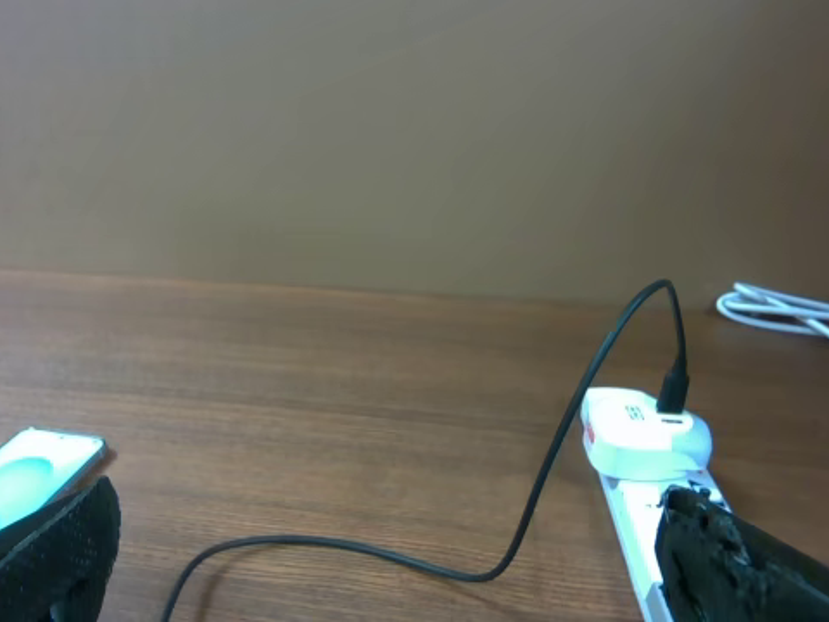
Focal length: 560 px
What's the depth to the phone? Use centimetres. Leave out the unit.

36.4

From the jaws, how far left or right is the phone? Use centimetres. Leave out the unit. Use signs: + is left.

22.8

